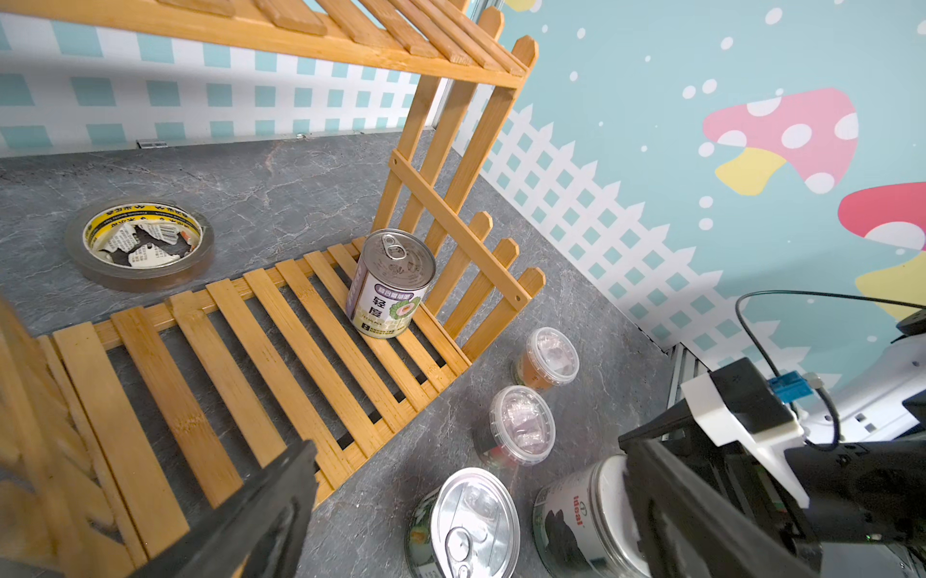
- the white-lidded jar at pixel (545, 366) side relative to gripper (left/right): right
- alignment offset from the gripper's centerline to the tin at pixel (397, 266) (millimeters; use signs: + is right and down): -68, 41
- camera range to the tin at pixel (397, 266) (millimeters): 313
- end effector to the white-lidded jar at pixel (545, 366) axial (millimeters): 229
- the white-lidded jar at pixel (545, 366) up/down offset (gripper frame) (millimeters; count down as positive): 163
